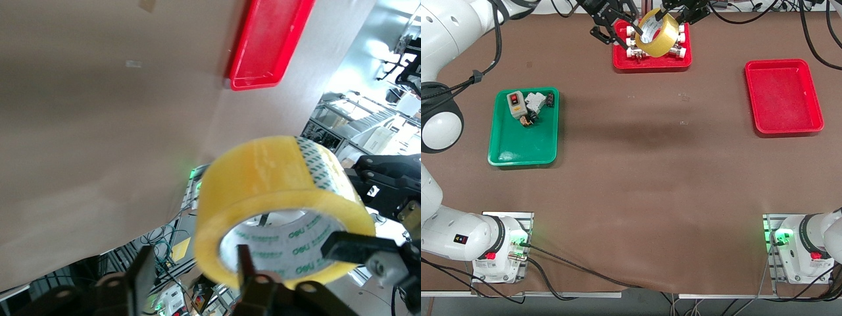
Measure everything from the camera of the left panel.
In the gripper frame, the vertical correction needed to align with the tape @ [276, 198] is 0.032 meters up.
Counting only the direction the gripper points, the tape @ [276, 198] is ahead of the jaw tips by 0.027 meters.
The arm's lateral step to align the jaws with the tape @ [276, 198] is 0.057 meters right.
